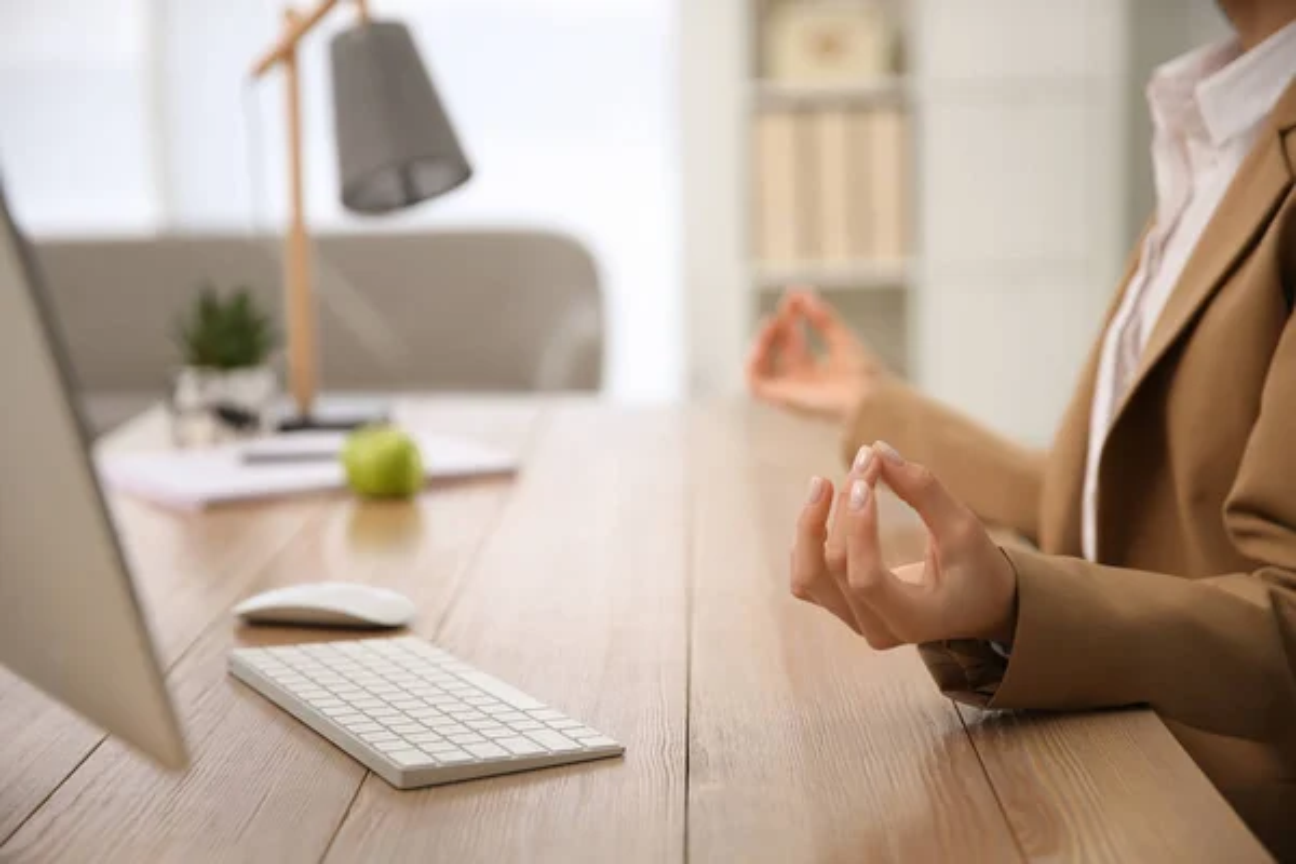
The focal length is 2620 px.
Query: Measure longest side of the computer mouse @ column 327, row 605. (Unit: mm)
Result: 114 mm end to end.
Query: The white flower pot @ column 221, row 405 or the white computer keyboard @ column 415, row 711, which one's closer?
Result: I'd say the white computer keyboard.
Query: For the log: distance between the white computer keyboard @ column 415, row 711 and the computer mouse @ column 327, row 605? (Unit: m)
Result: Roughly 0.207 m in a straight line.
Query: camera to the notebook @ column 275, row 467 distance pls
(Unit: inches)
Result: Maybe 87.8 in.
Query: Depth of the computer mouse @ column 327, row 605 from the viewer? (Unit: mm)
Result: Depth: 1656 mm.
